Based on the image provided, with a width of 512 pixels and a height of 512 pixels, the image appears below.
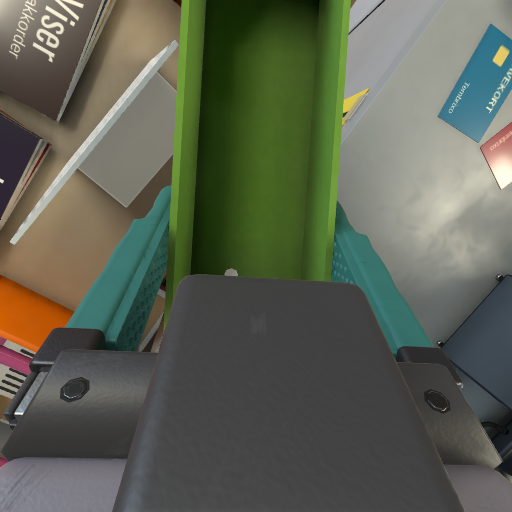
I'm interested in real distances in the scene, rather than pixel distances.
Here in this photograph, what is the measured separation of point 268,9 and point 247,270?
0.146 metres

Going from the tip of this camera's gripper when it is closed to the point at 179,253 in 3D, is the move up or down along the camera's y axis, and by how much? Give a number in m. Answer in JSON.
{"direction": "down", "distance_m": 0.026}

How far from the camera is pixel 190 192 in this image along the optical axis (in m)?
0.157

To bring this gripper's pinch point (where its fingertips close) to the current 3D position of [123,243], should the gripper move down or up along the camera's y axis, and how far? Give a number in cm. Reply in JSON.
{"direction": "down", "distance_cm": 2.2}

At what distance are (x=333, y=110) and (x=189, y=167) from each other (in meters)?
0.070

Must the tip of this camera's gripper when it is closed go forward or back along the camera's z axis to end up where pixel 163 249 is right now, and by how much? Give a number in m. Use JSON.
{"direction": "back", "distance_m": 0.047}

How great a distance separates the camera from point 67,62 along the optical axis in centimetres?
44.3

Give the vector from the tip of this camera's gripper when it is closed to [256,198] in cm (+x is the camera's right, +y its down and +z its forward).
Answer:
(0.3, -0.6, 0.9)

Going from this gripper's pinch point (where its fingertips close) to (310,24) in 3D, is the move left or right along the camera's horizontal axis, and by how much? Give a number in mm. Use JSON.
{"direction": "right", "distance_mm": 33}

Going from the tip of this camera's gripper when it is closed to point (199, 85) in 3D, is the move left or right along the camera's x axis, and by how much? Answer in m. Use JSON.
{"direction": "left", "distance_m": 0.027}

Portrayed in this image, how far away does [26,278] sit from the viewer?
548 millimetres

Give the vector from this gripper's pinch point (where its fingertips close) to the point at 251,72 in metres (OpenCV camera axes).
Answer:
(0.000, -0.076, 0.007)

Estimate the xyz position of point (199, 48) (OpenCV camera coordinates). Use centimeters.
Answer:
(-2.9, -10.5, 15.7)

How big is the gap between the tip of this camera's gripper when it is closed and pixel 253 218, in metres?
0.011

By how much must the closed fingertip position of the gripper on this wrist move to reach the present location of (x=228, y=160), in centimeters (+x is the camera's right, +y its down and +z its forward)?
(-1.3, -2.7, 0.7)

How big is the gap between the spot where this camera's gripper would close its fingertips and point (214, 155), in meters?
0.036

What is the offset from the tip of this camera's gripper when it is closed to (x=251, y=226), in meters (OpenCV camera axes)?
(0.000, 0.010, 0.009)

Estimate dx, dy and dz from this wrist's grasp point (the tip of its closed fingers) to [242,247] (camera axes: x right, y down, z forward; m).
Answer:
(-0.005, 0.022, 0.010)

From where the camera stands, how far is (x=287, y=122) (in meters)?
0.175

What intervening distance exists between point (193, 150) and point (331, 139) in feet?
0.227
